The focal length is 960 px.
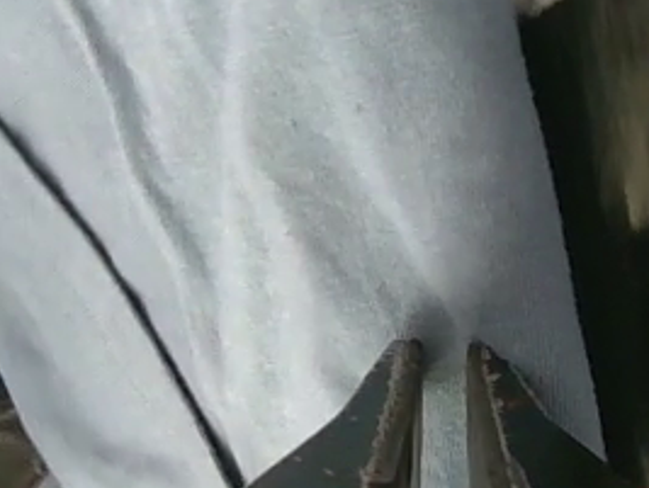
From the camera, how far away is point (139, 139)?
0.208 m

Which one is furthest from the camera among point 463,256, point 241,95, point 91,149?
point 91,149

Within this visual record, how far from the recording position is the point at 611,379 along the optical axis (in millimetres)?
135

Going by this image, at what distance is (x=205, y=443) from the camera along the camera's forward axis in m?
0.227

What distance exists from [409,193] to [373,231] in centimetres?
1.2

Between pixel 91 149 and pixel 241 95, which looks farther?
pixel 91 149

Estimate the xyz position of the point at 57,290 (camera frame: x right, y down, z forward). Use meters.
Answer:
(-0.069, 0.012, 0.261)

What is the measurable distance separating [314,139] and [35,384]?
0.157 metres

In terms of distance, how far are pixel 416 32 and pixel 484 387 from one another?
0.165 feet

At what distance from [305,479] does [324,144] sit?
73mm

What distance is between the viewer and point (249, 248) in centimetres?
18.2

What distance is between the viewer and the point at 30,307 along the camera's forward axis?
0.902ft

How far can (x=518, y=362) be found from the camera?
13.8cm

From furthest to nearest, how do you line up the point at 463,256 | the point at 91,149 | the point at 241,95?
1. the point at 91,149
2. the point at 241,95
3. the point at 463,256

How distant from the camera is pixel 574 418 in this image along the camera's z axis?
0.134 m

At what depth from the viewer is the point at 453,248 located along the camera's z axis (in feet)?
0.461

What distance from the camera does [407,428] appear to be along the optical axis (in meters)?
0.118

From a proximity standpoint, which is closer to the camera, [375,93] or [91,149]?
[375,93]

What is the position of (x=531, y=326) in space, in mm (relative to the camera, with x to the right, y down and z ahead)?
(30, 12, 136)

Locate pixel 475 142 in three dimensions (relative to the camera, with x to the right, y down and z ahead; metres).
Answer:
(0.021, -0.014, 0.133)

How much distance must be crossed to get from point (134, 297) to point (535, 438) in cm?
15.0

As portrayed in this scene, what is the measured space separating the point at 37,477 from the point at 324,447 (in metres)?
0.204
